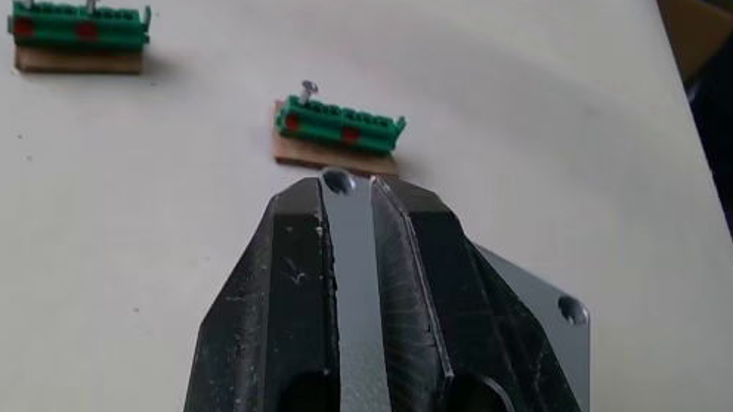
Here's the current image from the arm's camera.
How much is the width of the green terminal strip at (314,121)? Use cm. Around 1.3 cm.
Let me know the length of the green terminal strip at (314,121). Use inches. Around 1.8 in.
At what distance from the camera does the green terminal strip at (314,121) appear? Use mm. Around 217 mm.
